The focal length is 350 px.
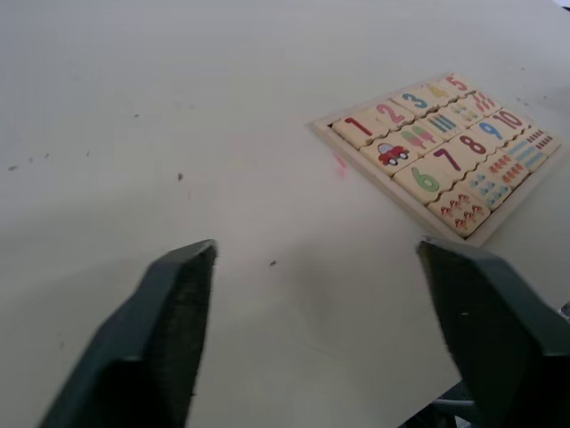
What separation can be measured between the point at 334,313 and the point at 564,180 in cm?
23.6

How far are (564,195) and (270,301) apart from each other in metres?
0.24

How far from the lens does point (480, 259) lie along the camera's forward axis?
3.01 inches

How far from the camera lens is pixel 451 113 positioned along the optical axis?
28.4 centimetres

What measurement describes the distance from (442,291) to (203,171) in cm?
13.4

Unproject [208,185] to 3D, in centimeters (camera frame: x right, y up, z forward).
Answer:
(-3.9, 1.4, 18.0)

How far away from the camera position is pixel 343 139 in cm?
23.0

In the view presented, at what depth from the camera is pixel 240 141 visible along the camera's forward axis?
0.21 metres

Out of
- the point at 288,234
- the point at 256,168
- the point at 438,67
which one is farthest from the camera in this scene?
the point at 438,67

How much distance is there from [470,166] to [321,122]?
4.28 inches

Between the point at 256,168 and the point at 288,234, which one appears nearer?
the point at 288,234

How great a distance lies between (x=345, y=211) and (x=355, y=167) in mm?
39

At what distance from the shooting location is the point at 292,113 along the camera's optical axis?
23.9cm

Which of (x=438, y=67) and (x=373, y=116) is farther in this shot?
(x=438, y=67)

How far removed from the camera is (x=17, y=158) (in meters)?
0.17

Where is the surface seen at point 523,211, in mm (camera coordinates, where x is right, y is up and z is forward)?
(158, 1, 229)

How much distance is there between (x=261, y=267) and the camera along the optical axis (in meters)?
0.16

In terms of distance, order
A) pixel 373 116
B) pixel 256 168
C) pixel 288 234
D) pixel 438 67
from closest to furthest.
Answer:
pixel 288 234 < pixel 256 168 < pixel 373 116 < pixel 438 67

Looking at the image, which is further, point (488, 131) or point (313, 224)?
point (488, 131)

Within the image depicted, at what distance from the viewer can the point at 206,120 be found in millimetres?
213

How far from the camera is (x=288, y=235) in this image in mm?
171

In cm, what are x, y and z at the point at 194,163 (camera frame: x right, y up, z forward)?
(-4.8, 2.6, 18.7)

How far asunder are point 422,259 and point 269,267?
7.3 centimetres
